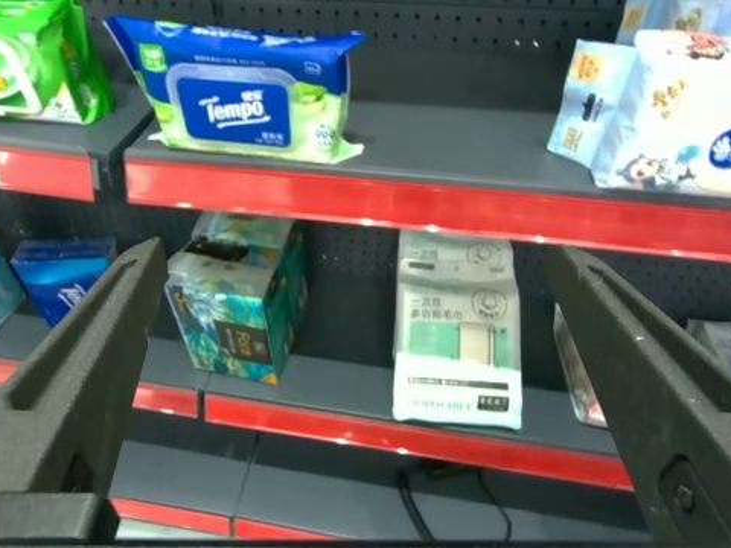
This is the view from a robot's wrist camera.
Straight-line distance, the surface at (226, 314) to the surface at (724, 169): 51.1 centimeters.
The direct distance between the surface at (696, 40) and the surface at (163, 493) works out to 100.4 centimeters.
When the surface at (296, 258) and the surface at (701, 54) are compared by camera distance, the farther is the surface at (296, 258).
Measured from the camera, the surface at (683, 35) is 39.2 centimeters away.
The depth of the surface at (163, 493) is 91.4 centimeters.
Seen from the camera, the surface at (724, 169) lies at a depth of 39.9 centimeters.
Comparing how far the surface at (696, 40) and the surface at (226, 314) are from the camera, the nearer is the surface at (696, 40).
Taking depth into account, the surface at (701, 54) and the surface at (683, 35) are 3.6 centimeters apart.
